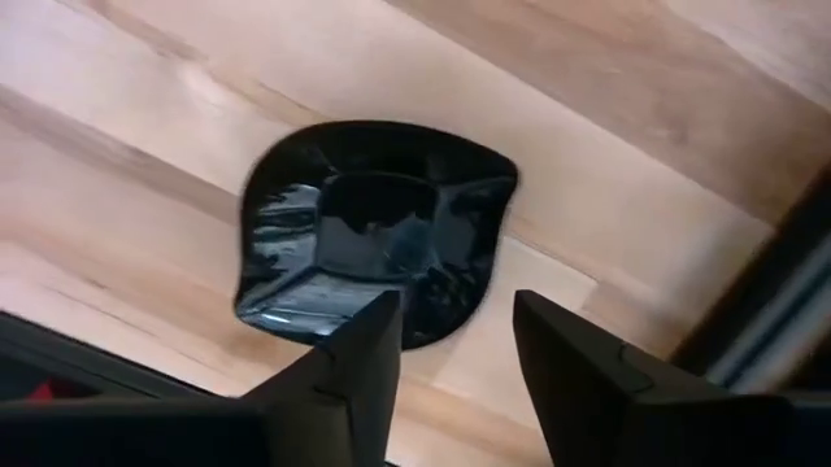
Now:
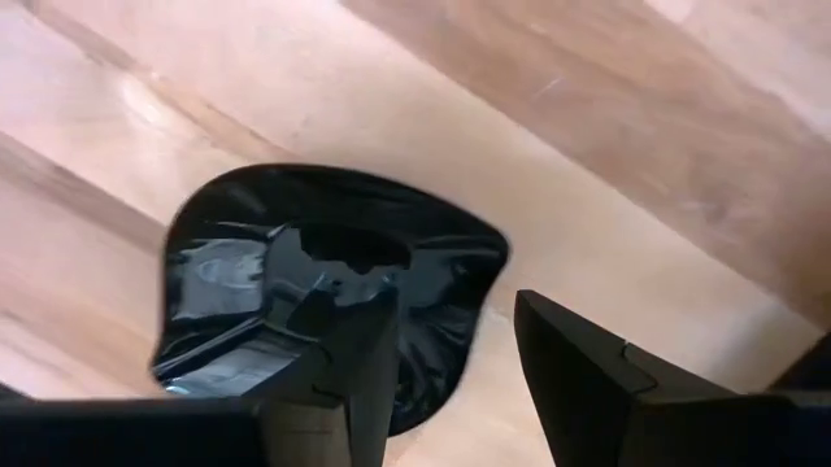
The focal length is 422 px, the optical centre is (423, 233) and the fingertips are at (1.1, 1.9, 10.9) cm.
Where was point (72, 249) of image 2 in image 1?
[150, 221]
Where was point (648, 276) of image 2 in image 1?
[632, 197]
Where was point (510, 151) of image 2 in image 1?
[510, 99]
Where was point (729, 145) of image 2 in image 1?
[683, 80]
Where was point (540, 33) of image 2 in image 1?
[530, 2]
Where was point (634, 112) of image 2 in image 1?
[605, 58]
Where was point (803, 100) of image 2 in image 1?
[739, 38]
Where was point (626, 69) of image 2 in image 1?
[596, 24]
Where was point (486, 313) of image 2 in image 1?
[505, 240]
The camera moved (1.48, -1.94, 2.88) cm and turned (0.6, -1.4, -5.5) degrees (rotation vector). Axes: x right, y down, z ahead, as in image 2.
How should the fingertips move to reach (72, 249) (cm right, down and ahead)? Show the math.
Match in image 1: (150, 221)
Lens distortion: small
With the camera's turn undone = (150, 221) rotated by (-0.6, 1.4, 5.5) degrees = (167, 200)
Shift in x = 167 − 72 = 95 px
Pixels from centre = 167 − 423 = -256 px
Depth = (focal length × move right − pixels from centre × move ahead) / shift = (422 × 1.48 − (-256) × 2.88) / 95 = (624.56 − (-737.28)) / 95 = 1361.84 / 95 = 14.3 cm
Right of the camera ≈ -12.1 cm
Down from the camera ≈ 0.6 cm
From the fingertips = (right, down, depth) − fingertips = (-12.1, 0.6, 14.3) − (1.1, 1.9, 10.9) = (-13.2, -1.3, 3.4) cm
Would closing now pinch that exact spot? no
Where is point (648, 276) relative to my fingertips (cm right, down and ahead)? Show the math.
Match in image 1: (632, 197)
Lens distortion: small
With the camera's turn undone = (632, 197) rotated by (-0.6, 1.4, 5.5) degrees = (647, 222)
Shift in y = 222 − 276 = -54 px
Pixels from centre = 222 − 233 = -11 px
Depth = (focal length × move down − pixels from centre × move ahead) / shift = (422 × (-1.94) − (-11) × 2.88) / (-54) = (-818.68 − (-31.68)) / (-54) = -787 / (-54) = 14.6 cm
Right of the camera = (x − centre x) × depth / focal length = (648 − 423) × 14.6 / 422 = 7.8 cm
Down from the camera = (y − centre y) × depth / focal length = (276 − 233) × 14.6 / 422 = 1.5 cm
From the fingertips = (right, down, depth) − fingertips = (7.8, 1.5, 14.6) − (1.1, 1.9, 10.9) = (6.7, -0.4, 3.7) cm
Would closing now pinch that exact spot? no
